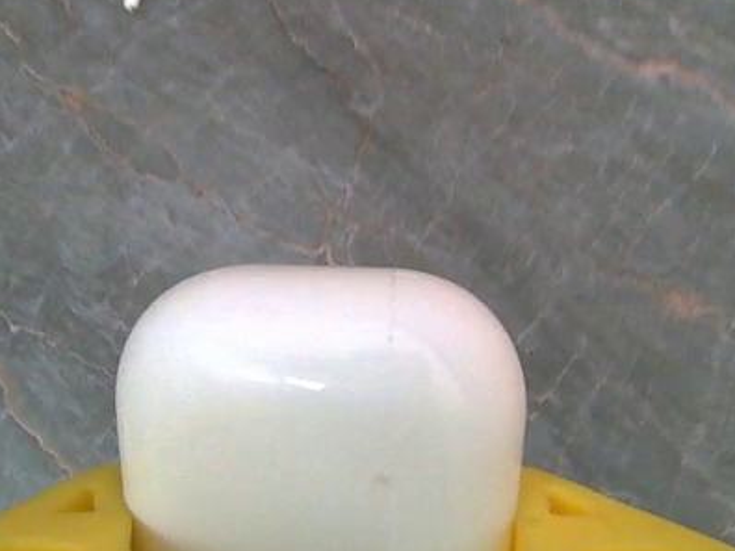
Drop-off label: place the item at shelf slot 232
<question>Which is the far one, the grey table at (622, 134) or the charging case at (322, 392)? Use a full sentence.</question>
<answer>As for the grey table at (622, 134) and the charging case at (322, 392), the farther away is the grey table.</answer>
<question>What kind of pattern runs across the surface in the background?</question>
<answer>Marble-like veins</answer>
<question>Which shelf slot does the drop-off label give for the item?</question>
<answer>Slot 232</answer>
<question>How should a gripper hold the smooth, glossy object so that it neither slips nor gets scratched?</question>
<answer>Gently but firmly, by its sides</answer>
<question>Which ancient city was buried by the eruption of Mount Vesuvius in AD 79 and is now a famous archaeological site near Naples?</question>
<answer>The city was Pompeii.</answer>
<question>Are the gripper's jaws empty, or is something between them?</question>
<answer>There is a rounded object between the jaws.</answer>
